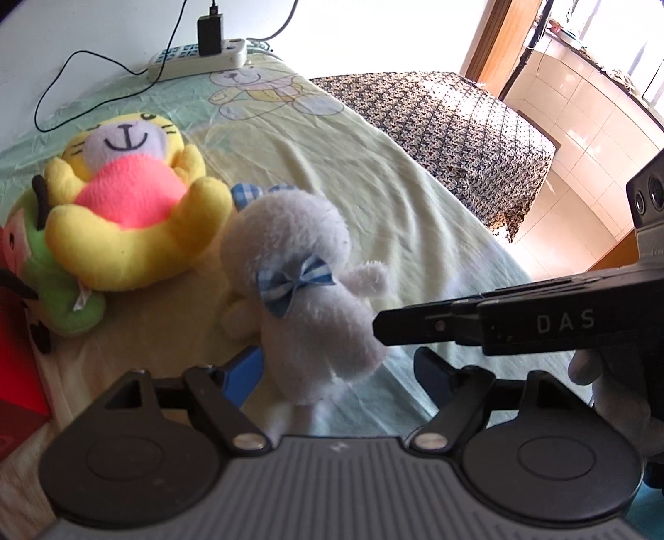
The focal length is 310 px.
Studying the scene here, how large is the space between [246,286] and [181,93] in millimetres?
363

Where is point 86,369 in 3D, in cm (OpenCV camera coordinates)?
(-18.0, 6.5, 15.3)

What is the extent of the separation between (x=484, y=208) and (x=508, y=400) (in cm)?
75.0

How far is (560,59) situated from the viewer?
133.5cm

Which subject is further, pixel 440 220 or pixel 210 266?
pixel 440 220

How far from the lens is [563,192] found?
6.130ft

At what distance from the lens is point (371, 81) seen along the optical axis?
69.3cm

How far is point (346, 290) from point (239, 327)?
7.0 centimetres

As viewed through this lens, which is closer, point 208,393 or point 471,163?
point 208,393

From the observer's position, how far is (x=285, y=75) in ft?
1.289

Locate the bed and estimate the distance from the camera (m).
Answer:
(373,200), 0.275 m

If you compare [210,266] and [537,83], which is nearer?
[210,266]

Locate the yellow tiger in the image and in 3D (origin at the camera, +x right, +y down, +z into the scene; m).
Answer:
(124, 200), at (-0.134, -0.047, 0.151)

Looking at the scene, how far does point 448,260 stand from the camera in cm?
25.1

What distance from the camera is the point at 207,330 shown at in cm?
18.8

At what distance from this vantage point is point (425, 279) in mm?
238

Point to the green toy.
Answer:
(62,299)

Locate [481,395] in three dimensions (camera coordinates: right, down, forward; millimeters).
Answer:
(41, 35, 80)

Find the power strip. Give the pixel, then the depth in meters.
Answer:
[194, 58], 0.348 meters

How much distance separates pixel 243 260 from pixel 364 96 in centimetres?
64.1

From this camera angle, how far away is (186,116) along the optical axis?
30.9 centimetres
